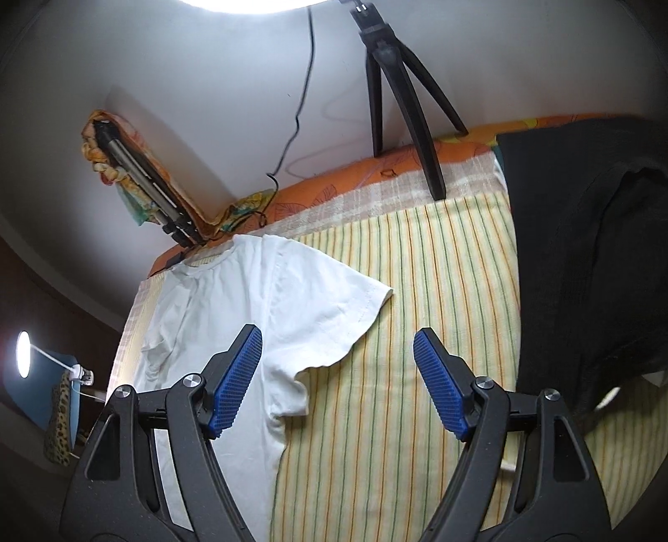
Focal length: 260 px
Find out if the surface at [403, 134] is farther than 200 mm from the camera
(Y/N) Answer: Y
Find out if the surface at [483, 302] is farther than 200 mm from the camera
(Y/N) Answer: N
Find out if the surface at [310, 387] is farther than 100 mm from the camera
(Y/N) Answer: Y
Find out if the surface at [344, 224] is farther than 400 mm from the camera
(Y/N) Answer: N
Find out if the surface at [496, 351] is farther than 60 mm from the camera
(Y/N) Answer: Y
